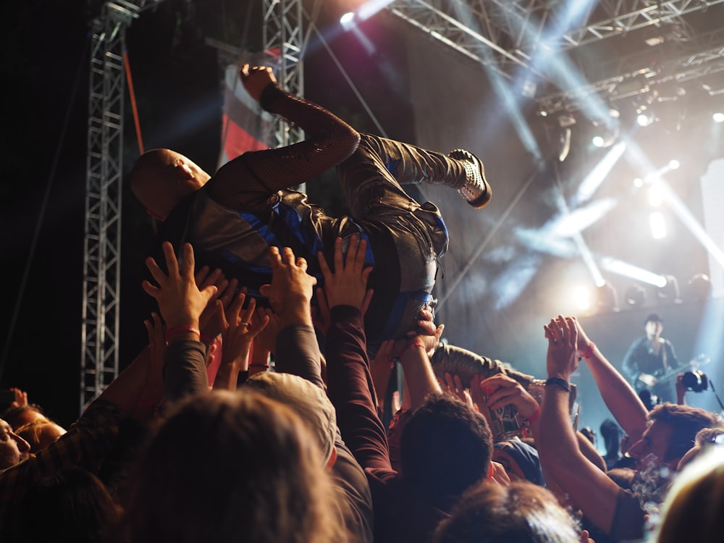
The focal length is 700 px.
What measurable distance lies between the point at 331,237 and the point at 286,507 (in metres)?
1.25

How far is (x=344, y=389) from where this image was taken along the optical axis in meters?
1.61

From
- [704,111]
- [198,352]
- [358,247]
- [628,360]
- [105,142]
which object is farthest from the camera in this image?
[704,111]

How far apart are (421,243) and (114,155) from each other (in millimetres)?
7801

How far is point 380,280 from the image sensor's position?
201cm

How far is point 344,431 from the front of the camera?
159 cm

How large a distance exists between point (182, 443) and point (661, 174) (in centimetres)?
1324

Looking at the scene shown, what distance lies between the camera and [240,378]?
192cm

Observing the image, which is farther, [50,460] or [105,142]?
[105,142]

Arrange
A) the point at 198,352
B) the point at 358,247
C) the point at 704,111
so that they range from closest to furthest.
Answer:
1. the point at 198,352
2. the point at 358,247
3. the point at 704,111

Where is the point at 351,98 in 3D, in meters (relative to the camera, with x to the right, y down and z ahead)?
(-0.14, -2.37, 9.60)

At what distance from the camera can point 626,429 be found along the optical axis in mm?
2535

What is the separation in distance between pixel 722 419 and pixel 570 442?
759 millimetres

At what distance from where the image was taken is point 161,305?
1.60 metres

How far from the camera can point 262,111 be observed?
6.50m

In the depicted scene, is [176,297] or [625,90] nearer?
[176,297]

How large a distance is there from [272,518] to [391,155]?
1602 mm

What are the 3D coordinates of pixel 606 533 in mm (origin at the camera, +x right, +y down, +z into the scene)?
(701, 753, 2012)

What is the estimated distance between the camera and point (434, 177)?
2322 millimetres

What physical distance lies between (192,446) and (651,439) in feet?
6.30

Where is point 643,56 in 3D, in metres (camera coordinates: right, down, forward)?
(3.98, -3.03, 9.91)

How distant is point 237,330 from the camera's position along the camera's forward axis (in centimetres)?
190

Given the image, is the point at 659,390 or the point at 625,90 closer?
the point at 659,390
